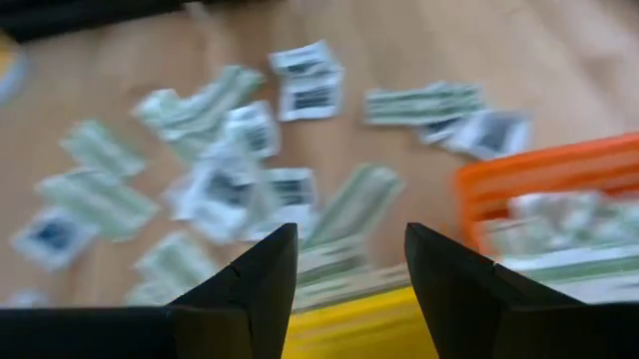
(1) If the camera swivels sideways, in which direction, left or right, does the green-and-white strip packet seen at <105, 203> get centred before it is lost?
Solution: left
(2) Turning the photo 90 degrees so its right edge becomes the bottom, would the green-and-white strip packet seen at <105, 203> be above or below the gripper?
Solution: above
